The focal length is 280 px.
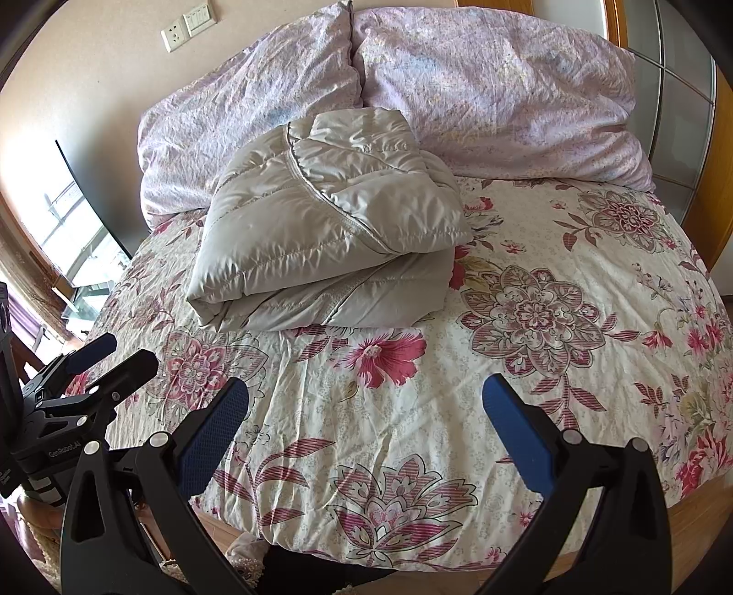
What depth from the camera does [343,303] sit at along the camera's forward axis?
0.250m

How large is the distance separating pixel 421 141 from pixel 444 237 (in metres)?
0.269

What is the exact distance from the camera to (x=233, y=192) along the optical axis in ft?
0.933

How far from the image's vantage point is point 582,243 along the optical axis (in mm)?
276

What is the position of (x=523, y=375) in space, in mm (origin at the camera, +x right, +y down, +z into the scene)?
(134, 66, 207)

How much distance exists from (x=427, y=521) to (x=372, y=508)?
0.043 metres

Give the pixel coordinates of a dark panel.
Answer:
(87, 201)

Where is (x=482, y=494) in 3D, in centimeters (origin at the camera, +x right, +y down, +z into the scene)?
(8.6, 14.4, 15.7)

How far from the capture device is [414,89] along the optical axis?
0.357m

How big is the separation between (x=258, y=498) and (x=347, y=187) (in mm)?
287

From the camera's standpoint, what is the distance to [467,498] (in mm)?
158

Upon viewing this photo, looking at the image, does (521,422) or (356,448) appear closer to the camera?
(521,422)

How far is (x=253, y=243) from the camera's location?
0.217m

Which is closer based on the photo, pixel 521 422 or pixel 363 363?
pixel 521 422

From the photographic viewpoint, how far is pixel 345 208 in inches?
8.96

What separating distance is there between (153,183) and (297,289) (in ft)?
1.988

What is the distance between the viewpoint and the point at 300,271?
0.221m

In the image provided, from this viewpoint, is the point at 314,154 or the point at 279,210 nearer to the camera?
the point at 279,210
